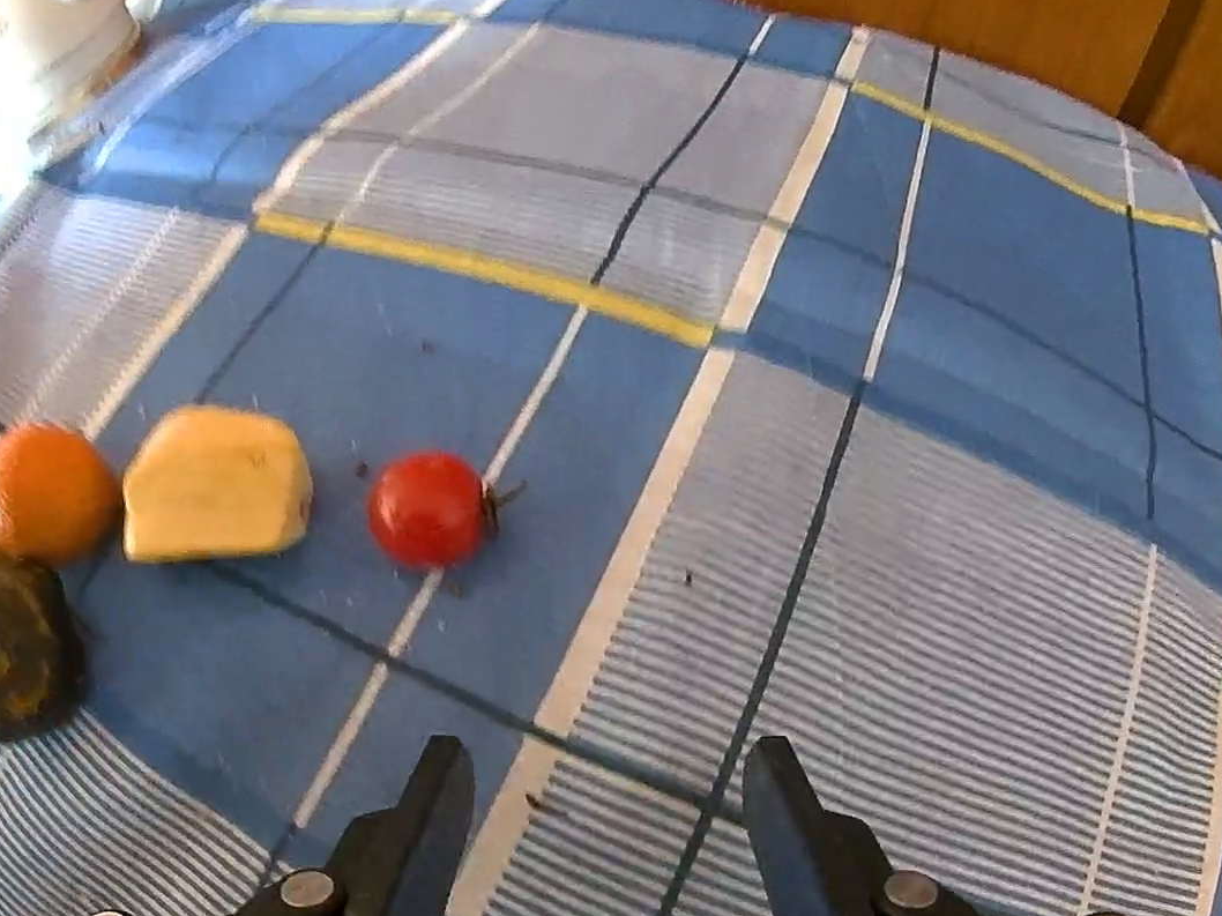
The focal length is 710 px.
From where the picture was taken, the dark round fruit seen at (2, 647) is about 12.7 cm away.
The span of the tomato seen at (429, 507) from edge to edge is 2.9 cm.
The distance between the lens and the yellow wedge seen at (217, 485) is 14.6 cm.
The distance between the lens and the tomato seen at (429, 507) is 14.6 cm.
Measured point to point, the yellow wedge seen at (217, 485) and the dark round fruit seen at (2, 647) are 7.3 cm apart.
